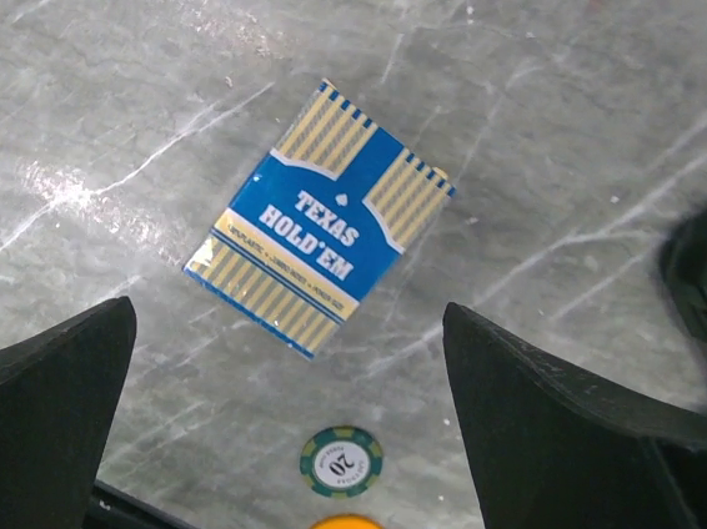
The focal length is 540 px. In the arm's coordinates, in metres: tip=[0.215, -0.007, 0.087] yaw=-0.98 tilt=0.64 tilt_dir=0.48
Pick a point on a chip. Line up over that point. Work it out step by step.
Chip: at (341, 462)
Where the gripper would land: (280, 255)
Error right in the picture ≈ 0.030 m
Error up in the picture ≈ -0.110 m
Picture right, in the arm's axes = (cos(yaw), sin(yaw)) = (cos(-0.98), sin(-0.98)) = (0.557, -0.830)
Picture up, in the arm's axes = (-sin(yaw), cos(yaw)) = (0.830, 0.557)
Move = error right · picture right + error up · picture up = 0.030 · (0.557, -0.830) + (-0.110) · (0.830, 0.557) = (-0.075, -0.086) m
Target = tip + move = (0.215, -0.007) + (-0.075, -0.086) = (0.140, -0.093) m
Distance to move = √((-0.075)² + (-0.086)²) = 0.114 m
Lined up already (within 0.02 m)? 0.114 ≥ 0.02, so no
